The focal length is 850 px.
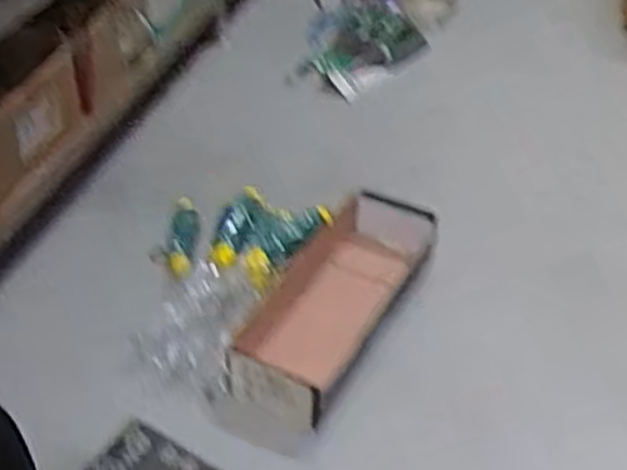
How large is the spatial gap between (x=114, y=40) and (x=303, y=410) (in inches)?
22.52

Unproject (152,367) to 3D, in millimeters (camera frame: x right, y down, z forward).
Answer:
(-178, 147, 947)

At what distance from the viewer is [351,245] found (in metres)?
1.081

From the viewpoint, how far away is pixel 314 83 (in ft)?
4.834

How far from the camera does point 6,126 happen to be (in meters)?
0.939

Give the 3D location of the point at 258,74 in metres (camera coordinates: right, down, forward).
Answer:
(-0.099, -0.288, 1.535)

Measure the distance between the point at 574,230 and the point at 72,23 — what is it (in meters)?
0.943

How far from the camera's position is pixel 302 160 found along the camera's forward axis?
1607 millimetres

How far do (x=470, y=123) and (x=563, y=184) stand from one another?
209 mm

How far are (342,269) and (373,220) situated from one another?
0.242ft

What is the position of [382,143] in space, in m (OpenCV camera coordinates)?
(0.126, -0.166, 1.558)

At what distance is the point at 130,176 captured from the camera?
125.0cm

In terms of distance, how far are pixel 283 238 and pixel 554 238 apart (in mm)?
674

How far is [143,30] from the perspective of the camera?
1.179 metres

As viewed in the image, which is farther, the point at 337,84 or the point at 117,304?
the point at 337,84

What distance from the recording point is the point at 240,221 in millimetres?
1070

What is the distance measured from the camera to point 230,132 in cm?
162.4

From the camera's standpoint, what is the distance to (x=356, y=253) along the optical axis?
3.556ft

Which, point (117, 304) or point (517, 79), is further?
point (517, 79)

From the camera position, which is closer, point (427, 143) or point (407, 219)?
point (407, 219)

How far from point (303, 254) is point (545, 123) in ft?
2.223

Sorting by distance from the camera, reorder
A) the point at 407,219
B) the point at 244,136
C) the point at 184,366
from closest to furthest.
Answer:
the point at 184,366
the point at 407,219
the point at 244,136

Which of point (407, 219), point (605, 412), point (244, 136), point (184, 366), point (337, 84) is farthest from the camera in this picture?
point (244, 136)
